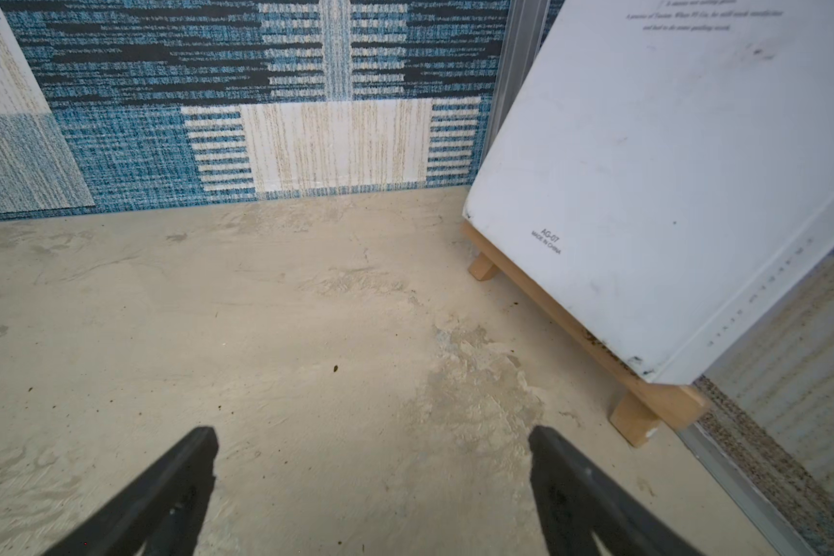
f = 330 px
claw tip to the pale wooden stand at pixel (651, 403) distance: 17.3 cm
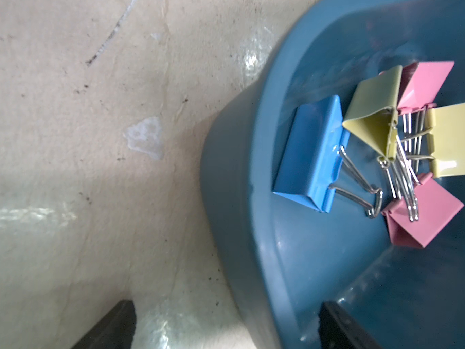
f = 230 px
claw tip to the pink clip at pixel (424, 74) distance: 18.1 cm
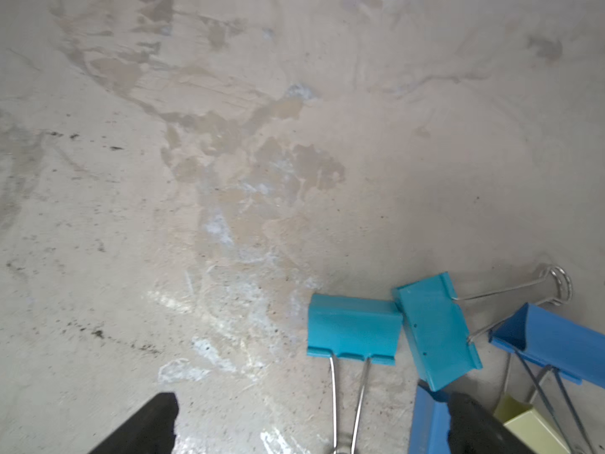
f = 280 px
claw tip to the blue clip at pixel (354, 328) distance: 6.6 cm
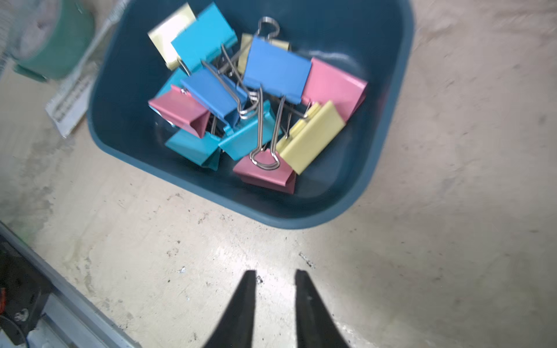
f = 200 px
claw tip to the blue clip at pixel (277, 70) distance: 14.7 cm
